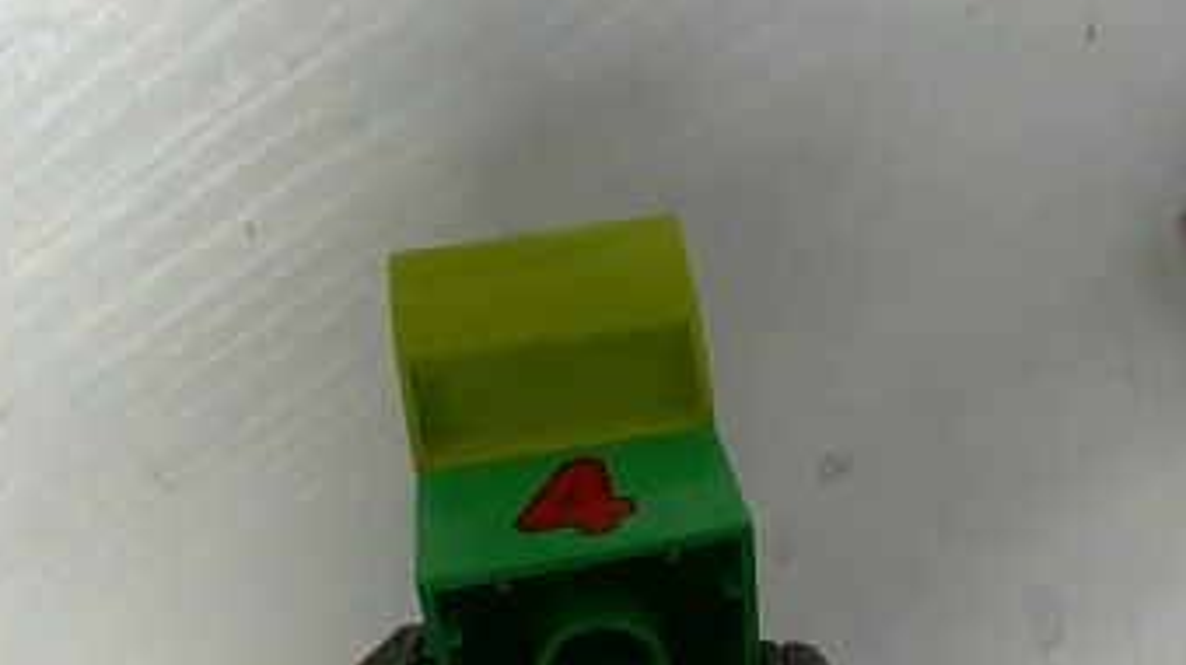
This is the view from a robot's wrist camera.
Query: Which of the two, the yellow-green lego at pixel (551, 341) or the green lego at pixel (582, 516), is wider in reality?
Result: The green lego.
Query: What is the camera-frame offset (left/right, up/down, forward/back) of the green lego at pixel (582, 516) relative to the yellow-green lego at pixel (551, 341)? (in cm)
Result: Right by 0.4 centimeters / down by 1.8 centimeters / back by 0.8 centimeters.
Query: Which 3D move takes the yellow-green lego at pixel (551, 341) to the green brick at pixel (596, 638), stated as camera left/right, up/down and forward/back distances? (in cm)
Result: Right by 0.4 centimeters / down by 3.1 centimeters / forward by 0.4 centimeters.
